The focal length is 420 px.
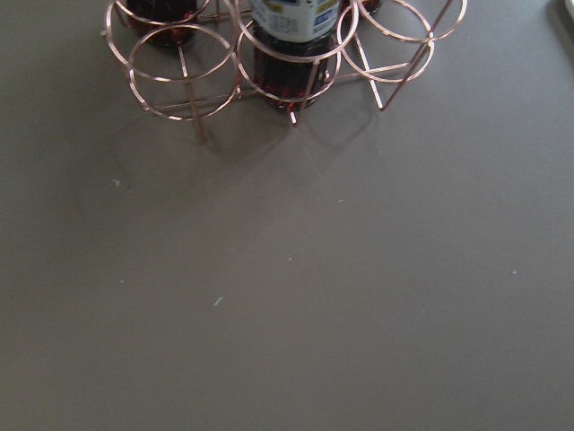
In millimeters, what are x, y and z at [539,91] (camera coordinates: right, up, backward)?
(280, 141, -462)

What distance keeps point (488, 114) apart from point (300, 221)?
0.240 meters

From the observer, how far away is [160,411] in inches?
12.85

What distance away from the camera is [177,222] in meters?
0.360

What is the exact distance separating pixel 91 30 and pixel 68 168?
133mm

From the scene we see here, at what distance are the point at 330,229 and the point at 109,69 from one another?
0.812ft

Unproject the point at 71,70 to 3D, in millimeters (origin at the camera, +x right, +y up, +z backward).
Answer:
(-193, 132, -371)

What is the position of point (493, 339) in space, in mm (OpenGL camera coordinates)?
(193, -114, -390)

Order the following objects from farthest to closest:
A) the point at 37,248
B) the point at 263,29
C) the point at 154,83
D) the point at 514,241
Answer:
1. the point at 514,241
2. the point at 154,83
3. the point at 37,248
4. the point at 263,29

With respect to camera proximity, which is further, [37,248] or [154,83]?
[154,83]

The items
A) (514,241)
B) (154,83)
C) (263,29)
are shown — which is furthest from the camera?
(514,241)

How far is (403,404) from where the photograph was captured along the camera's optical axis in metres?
0.362

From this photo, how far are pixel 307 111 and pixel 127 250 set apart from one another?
20.8cm

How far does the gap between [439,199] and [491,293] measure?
0.334ft

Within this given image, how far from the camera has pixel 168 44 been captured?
15.22 inches

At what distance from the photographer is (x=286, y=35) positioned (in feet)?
0.968

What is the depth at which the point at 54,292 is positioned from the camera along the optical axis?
1.084 feet

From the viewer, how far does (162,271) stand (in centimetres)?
34.9

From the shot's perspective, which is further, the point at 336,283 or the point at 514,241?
the point at 514,241

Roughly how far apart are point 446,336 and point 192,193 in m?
0.264

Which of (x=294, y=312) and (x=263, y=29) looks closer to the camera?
(x=263, y=29)

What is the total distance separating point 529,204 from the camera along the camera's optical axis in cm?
42.9

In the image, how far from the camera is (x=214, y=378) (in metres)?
0.339
